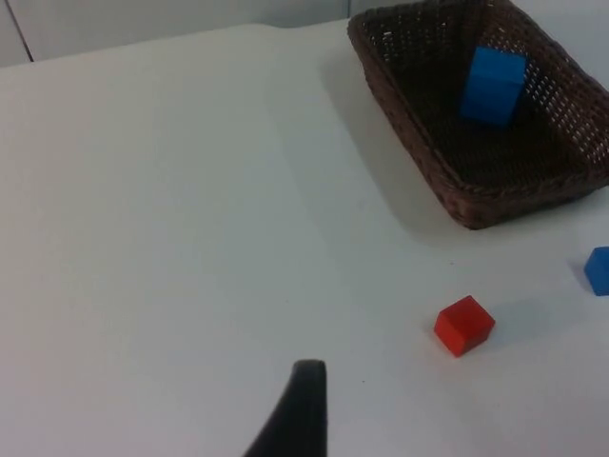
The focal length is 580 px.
If a horizontal line sweeps up the photo from its bottom edge, which would it touch first, the small blue cube at pixel (x=496, y=81) or the red block at pixel (x=463, y=326)?
Answer: the red block
If the image is read out row by row starting from the top, is the small blue cube at pixel (x=496, y=81) reached before the red block at pixel (x=463, y=326)?
Answer: yes
Could the gripper sweep through the whole left half of the photo and hit the part of the basket at pixel (x=491, y=175)?
Answer: no
